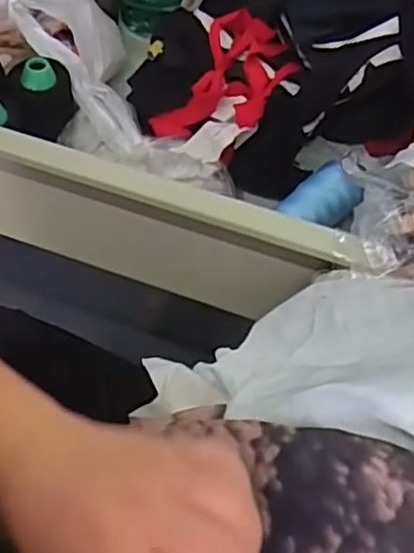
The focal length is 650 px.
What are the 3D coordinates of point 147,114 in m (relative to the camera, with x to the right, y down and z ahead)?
(-0.061, -0.163, 0.648)

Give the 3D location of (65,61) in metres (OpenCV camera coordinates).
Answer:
(-0.139, -0.210, 0.618)

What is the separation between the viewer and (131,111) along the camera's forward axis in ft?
2.066

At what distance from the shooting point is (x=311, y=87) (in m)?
0.640

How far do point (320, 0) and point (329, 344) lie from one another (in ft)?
1.257

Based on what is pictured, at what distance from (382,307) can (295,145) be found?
26.7 centimetres

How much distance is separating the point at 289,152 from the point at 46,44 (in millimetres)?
267

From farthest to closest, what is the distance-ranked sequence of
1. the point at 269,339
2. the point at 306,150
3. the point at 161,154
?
the point at 306,150, the point at 161,154, the point at 269,339

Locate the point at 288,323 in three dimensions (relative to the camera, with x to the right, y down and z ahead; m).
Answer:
(0.059, 0.035, 0.490)

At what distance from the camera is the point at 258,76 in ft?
2.120

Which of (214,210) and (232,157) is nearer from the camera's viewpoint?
(214,210)

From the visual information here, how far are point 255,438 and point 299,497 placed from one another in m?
0.036

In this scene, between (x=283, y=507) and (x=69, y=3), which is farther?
(x=69, y=3)

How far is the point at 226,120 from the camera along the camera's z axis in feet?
2.062

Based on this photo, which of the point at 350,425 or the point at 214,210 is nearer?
the point at 350,425

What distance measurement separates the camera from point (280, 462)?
0.319m

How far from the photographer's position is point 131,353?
2.553 feet

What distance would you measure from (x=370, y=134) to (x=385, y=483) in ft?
1.645

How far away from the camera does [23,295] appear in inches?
29.49

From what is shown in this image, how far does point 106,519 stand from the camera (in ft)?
0.874

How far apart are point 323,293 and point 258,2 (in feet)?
1.160

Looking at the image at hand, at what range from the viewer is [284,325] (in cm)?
49.0

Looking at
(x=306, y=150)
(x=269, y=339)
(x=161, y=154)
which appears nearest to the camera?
(x=269, y=339)
